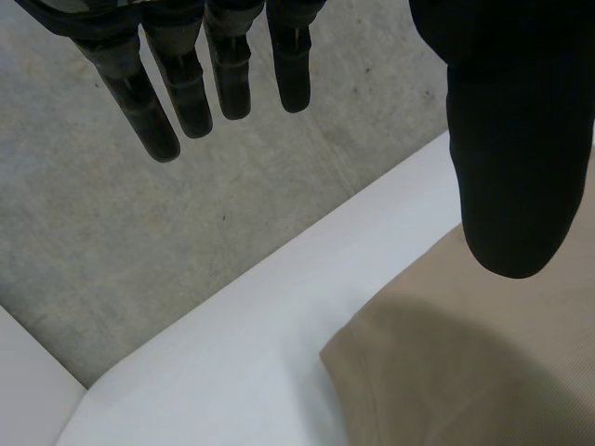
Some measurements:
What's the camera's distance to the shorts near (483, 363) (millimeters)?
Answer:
About 187 millimeters.
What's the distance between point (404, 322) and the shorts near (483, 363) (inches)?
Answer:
About 2.3 inches.
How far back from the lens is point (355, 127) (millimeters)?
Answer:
About 635 millimeters.
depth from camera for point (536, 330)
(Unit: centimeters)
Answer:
About 18.6 centimeters.
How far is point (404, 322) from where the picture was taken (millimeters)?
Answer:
About 238 millimeters.
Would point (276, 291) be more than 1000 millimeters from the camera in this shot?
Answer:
No.
